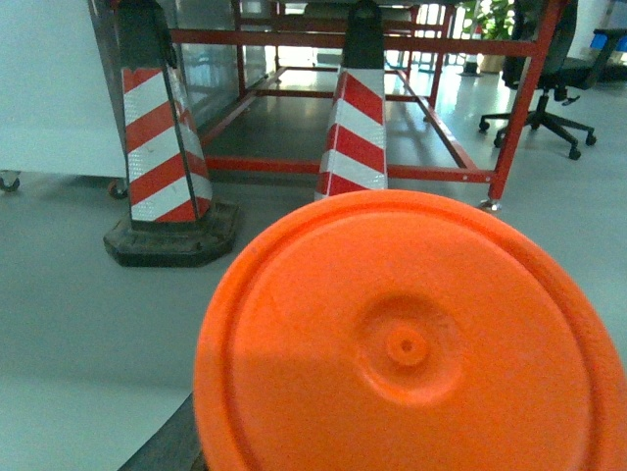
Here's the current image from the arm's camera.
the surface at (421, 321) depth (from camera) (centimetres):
7.9
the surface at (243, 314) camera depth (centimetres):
7.9
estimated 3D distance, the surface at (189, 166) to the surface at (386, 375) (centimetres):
110.8
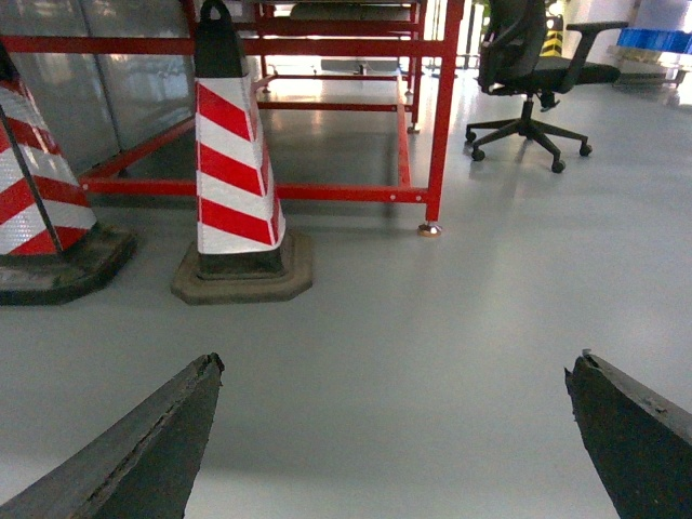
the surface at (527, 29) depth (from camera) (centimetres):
184.1
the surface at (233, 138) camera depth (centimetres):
101.8
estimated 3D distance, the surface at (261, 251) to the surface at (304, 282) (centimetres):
13.9
